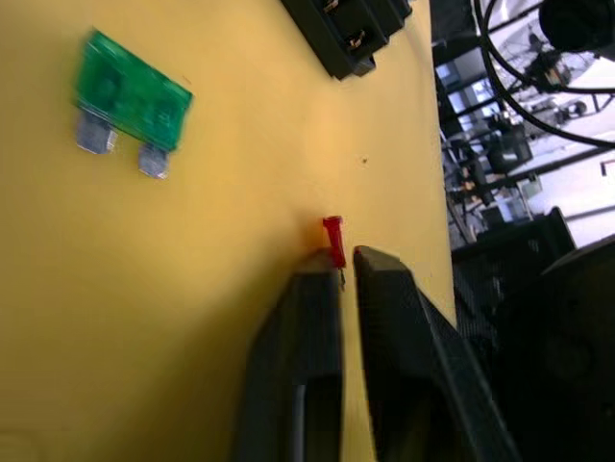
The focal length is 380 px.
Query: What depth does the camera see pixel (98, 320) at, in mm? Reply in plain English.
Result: The distance between the lens and pixel (98, 320) is 56mm.
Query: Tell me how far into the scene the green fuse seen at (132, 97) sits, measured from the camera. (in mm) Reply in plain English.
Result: The range from the camera to the green fuse seen at (132, 97) is 70mm.
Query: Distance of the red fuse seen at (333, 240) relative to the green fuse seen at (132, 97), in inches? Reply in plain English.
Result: The distance separating the green fuse seen at (132, 97) and the red fuse seen at (333, 240) is roughly 2.2in.
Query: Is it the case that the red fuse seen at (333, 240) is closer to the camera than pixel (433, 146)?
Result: Yes
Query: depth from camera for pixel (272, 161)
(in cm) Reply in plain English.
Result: Pixel (272, 161) has a depth from the camera of 9.7cm.
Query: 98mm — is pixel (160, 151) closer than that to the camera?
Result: Yes
